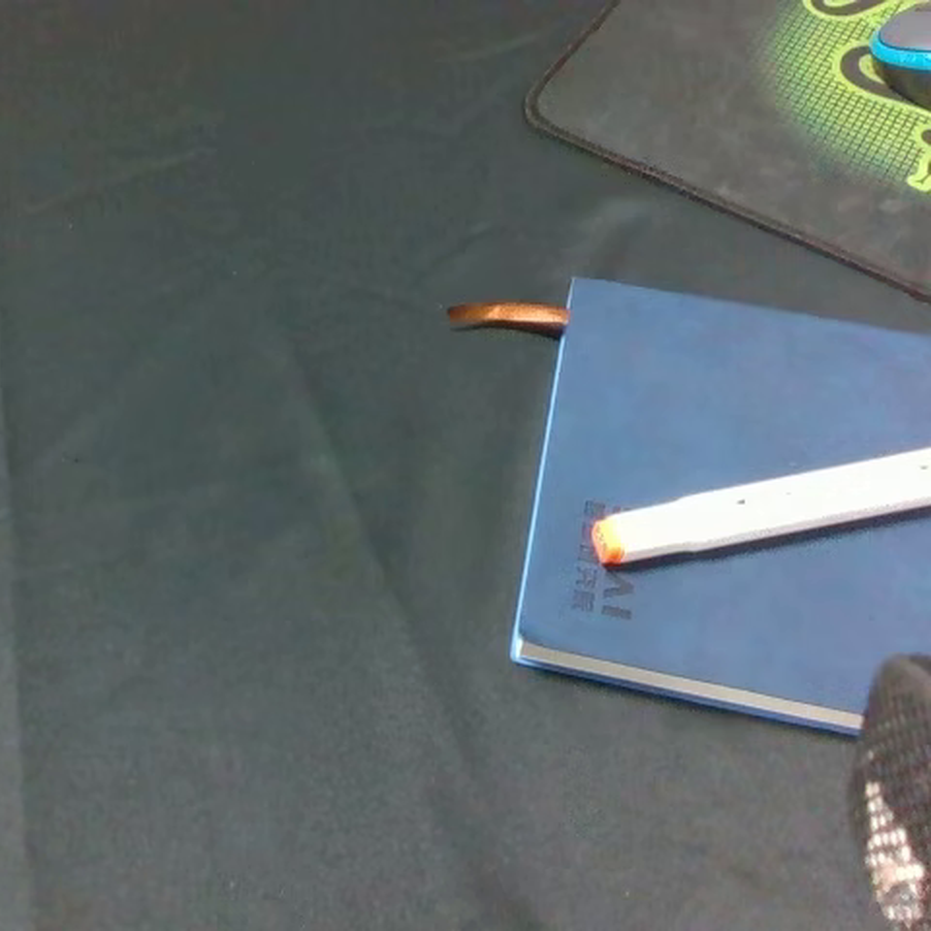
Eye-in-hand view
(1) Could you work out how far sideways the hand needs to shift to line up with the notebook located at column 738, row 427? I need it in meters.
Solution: right: 0.139 meters
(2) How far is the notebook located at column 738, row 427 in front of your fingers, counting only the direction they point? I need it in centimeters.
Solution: 27.0 centimeters
